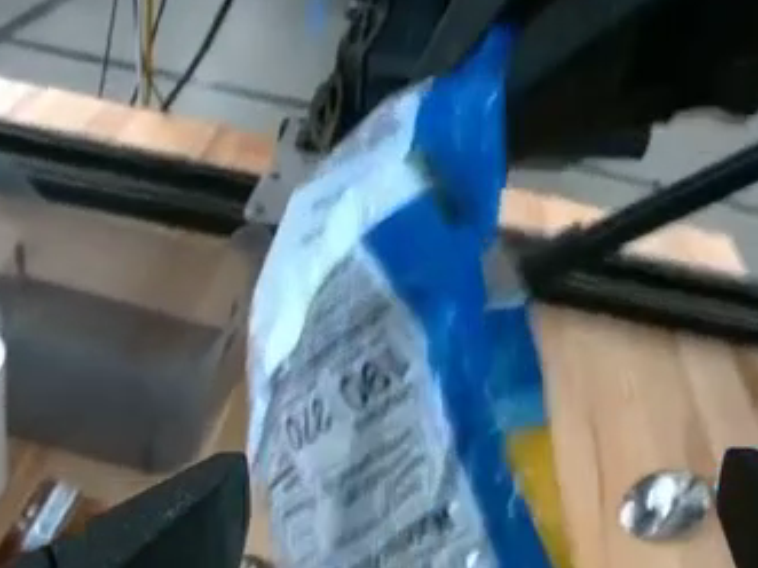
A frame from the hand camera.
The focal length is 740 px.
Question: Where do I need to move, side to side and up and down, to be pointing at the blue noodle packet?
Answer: 1.4 cm to the left and 1.9 cm up.

